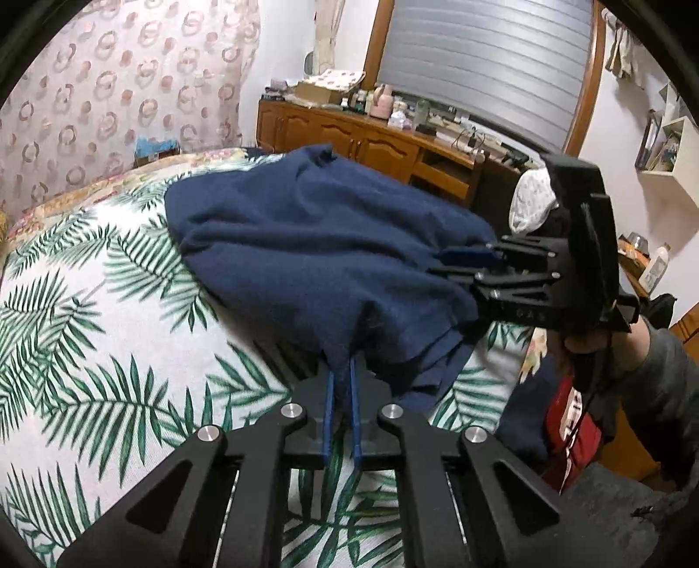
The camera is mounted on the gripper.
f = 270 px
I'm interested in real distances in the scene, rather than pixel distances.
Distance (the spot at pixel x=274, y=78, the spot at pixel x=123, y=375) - 228.7 centimetres
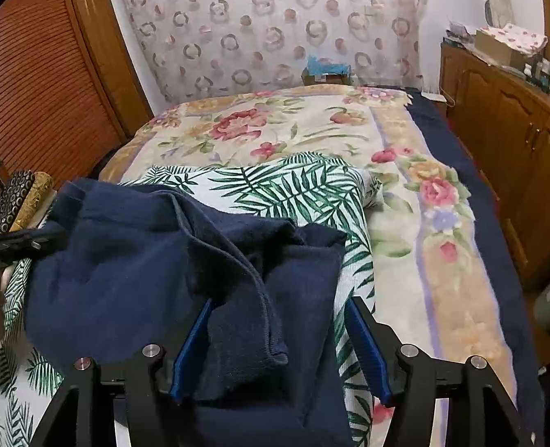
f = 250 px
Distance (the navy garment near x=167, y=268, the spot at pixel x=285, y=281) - 7.3 centimetres
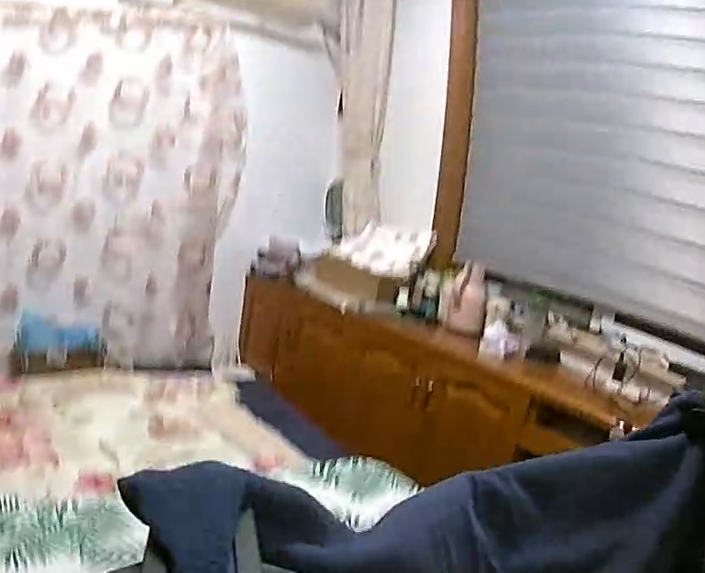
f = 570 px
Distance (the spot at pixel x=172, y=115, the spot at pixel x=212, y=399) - 128.0 centimetres
